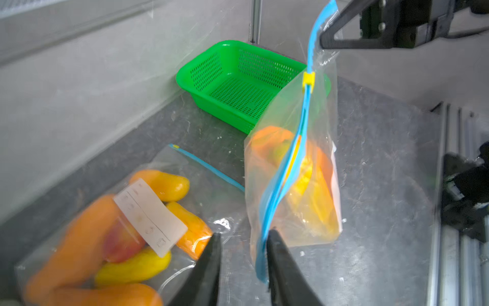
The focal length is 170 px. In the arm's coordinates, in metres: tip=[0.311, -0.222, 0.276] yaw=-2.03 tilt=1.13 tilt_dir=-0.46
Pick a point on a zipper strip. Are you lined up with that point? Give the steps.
Zipper strip: at (268, 217)
Where the gripper would land, going straight down: (245, 274)
Error right in the image ~ 0.012 m
Error up in the image ~ 0.007 m
Image right, in the arm's axes = (cos(yaw), sin(yaw)) = (cos(-2.03), sin(-2.03)) = (-0.443, -0.896)
Image up, in the arm's axes = (-sin(yaw), cos(yaw)) = (0.896, -0.443)
Move = error right * image right + error up * image up = 0.012 * (-0.443, -0.896) + 0.007 * (0.896, -0.443) = (0.001, -0.014) m
Target = tip + move = (0.311, -0.222) + (0.001, -0.014) = (0.312, -0.236) m
Length of the move = sqrt(0.001**2 + (-0.014)**2) = 0.014 m
Lined up (within 0.02 m)? 0.014 < 0.02, so yes
